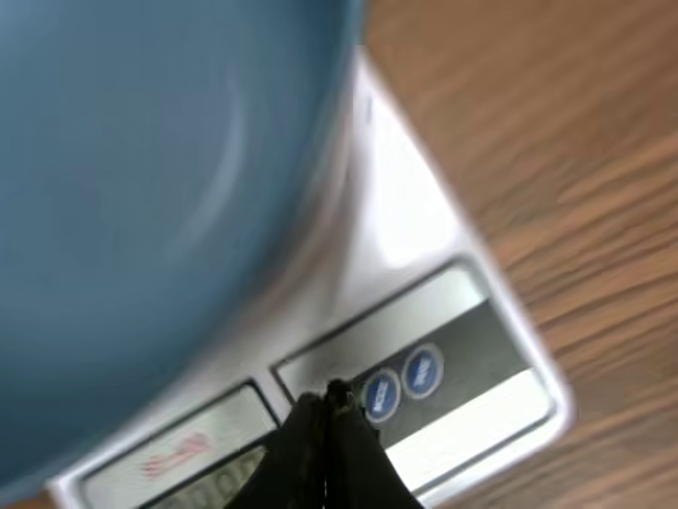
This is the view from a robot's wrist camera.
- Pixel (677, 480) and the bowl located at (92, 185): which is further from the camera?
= pixel (677, 480)
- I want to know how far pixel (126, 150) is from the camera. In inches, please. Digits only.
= 4.9
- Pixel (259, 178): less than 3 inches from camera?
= no
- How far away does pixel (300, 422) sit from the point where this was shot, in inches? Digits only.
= 3.1
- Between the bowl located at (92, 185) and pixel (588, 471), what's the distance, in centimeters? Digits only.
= 17.3
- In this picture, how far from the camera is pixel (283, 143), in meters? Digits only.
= 0.123
